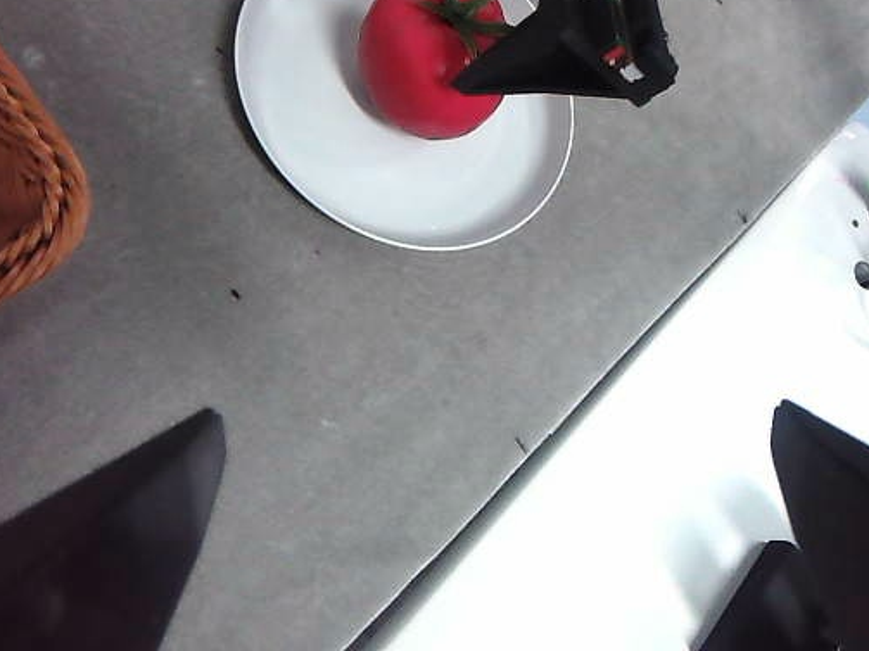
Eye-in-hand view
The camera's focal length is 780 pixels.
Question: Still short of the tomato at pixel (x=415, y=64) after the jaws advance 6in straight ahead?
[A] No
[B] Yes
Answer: B

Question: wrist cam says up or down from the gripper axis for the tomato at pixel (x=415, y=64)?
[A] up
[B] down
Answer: A

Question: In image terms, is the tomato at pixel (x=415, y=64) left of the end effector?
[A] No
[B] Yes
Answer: B

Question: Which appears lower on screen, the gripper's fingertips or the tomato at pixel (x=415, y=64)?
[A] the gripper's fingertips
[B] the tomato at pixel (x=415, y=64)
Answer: A

